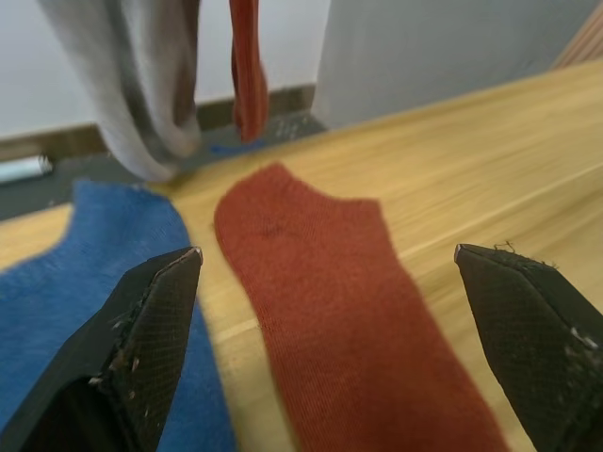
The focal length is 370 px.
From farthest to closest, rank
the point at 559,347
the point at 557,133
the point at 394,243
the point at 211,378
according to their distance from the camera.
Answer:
the point at 557,133 → the point at 394,243 → the point at 211,378 → the point at 559,347

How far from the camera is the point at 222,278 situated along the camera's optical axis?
183 millimetres

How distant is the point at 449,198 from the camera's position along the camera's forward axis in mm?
240

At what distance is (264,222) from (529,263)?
13.9 centimetres

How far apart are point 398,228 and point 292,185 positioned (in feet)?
0.22

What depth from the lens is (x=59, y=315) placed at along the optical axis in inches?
5.97

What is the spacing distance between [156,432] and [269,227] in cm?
13.5

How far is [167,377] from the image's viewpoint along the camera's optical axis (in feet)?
0.25

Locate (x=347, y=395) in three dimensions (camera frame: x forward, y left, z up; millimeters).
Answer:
(146, -20, -69)

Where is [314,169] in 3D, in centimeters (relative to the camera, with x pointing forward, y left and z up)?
(24.0, -1.1, 3.6)

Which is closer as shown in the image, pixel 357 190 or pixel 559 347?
pixel 559 347

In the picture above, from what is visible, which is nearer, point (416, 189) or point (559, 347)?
point (559, 347)

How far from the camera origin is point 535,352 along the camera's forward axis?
0.231 ft

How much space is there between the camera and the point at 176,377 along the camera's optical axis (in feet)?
0.27

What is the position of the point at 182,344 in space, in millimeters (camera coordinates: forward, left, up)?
(86, 27, -28)

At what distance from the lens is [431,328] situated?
0.17m

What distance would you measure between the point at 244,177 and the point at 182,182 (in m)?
0.04

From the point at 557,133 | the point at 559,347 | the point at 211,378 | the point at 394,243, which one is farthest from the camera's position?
the point at 557,133

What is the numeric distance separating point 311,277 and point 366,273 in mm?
29

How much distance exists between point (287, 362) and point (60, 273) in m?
0.11

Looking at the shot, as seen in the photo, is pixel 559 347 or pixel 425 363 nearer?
pixel 559 347

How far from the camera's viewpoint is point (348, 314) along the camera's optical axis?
0.556 feet

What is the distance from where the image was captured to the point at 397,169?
250 mm
